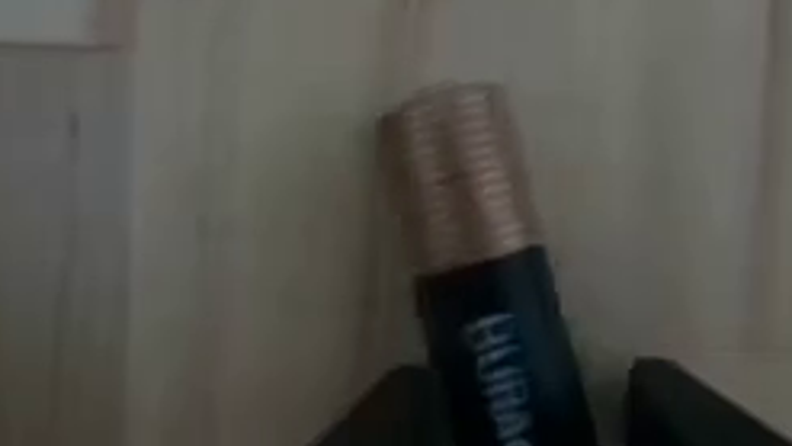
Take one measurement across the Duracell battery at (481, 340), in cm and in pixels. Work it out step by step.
Real size: about 1.3 cm
Opposite edges: (432, 354), (562, 319)
Size in pixels = sqrt((562 - 432)^2 + (354 - 319)^2) = 135 px
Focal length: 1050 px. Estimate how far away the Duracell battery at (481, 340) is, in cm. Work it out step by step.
Depth = focal length * real size / size in pixels = 1050 * 1.3 / 135 = 10.1 cm
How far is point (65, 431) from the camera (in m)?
0.10
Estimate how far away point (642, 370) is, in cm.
10.2
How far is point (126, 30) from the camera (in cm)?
10.5
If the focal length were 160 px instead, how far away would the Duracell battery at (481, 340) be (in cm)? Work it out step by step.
Depth = focal length * real size / size in pixels = 160 * 1.3 / 135 = 1.5 cm
